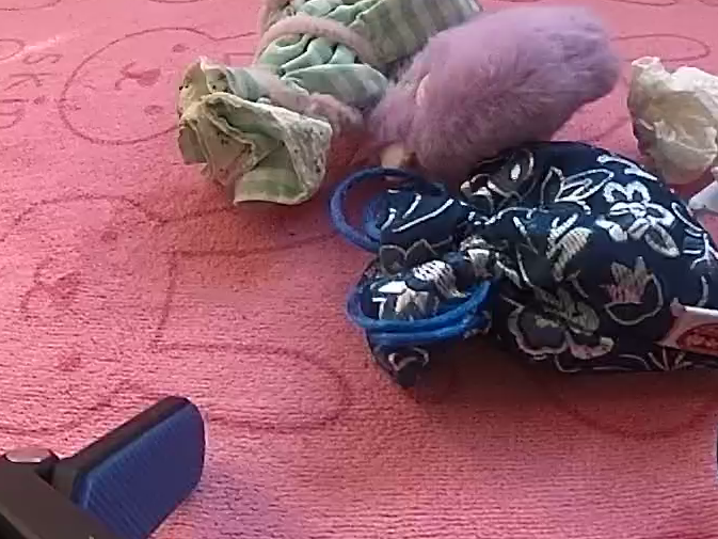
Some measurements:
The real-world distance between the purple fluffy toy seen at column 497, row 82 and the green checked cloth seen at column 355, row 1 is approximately 0.071 m.
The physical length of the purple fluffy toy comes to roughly 0.063 m.
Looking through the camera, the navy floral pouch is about 0.159 m away.
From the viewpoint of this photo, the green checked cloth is 0.223 m away.
